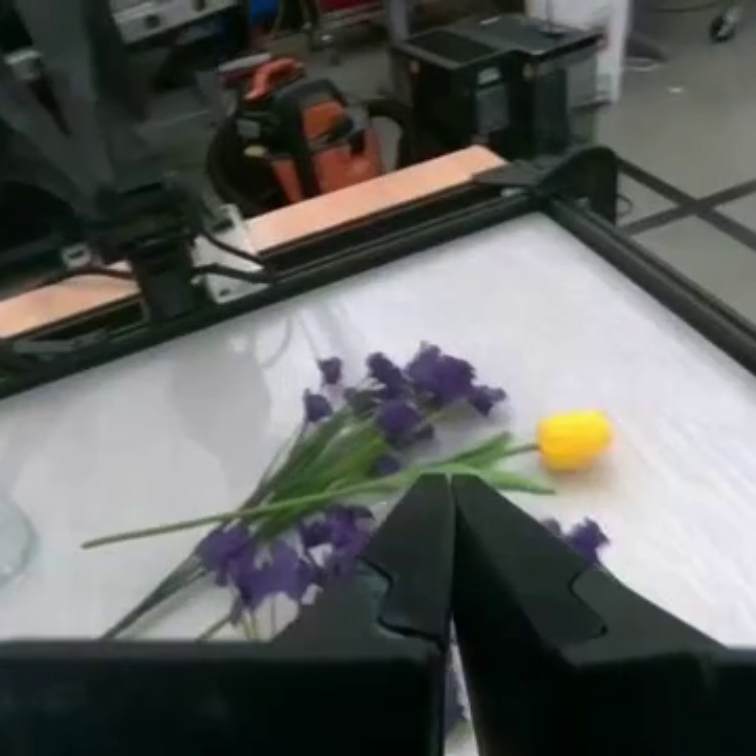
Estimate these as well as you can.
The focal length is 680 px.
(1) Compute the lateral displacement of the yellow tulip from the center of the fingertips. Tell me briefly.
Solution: Around 10.2 cm to the right.
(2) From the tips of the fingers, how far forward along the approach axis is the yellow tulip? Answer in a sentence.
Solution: That'd be 27.8 cm.
